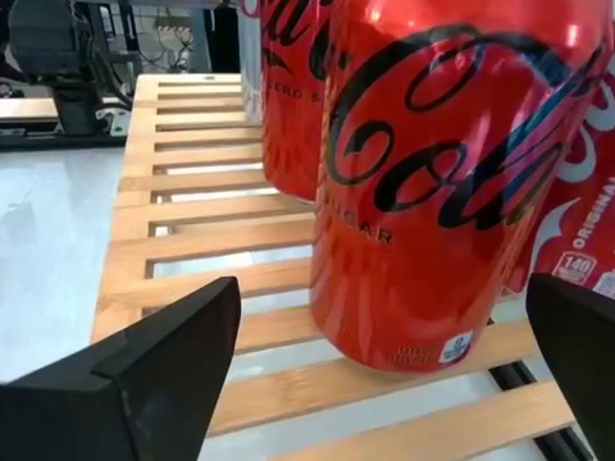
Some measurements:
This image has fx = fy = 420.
Where is the red cola can located at (294, 18) relative to my fingertips, in my own frame, in centimetres? Answer: 3 centimetres to the left, 8 centimetres up and 9 centimetres forward, relative to the hand.
